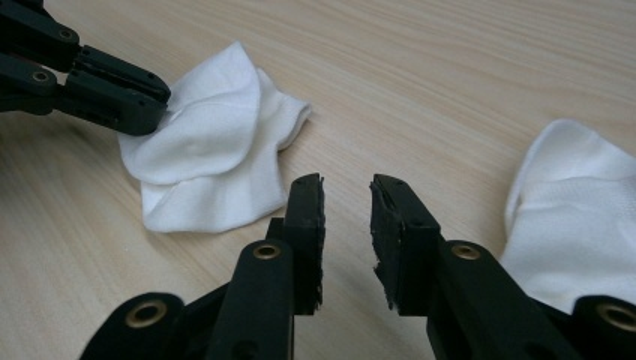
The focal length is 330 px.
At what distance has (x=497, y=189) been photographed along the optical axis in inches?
5.68

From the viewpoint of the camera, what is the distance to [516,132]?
6.32 inches

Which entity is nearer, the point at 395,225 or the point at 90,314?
the point at 395,225

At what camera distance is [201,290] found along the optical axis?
0.424 feet

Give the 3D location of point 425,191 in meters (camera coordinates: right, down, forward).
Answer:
(0.048, 0.005, 0.146)

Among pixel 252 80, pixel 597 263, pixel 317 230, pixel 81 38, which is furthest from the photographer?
pixel 81 38

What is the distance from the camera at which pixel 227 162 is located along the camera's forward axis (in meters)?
0.15

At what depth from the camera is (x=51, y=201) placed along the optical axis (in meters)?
0.16

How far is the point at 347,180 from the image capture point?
6.01 inches

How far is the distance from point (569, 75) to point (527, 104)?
3.5cm

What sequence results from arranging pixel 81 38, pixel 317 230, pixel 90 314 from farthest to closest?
pixel 81 38, pixel 90 314, pixel 317 230

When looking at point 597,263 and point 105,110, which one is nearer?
point 597,263

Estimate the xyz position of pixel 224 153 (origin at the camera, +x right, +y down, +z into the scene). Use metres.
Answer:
(-0.043, -0.012, 0.152)

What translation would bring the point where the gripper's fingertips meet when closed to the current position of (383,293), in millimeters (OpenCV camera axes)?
(16, 37, 12)

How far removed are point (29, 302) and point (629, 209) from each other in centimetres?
23.0

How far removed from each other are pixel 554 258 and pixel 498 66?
0.405ft

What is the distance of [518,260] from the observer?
0.11 m

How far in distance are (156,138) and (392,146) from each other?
4.43 inches

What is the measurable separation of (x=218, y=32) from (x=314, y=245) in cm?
20.3

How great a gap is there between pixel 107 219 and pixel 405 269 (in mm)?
141

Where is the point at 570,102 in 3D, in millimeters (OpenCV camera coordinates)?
(132, -40, 168)

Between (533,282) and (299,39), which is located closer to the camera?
(533,282)

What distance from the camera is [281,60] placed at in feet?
0.67

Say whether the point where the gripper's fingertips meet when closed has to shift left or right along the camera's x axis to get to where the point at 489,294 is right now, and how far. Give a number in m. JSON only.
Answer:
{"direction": "right", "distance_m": 0.020}

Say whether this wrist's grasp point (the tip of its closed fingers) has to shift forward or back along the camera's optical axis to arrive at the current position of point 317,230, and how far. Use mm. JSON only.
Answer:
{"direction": "back", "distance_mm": 41}

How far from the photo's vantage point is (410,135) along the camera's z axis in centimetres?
16.4

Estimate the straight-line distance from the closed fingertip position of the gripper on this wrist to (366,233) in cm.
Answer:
3.2
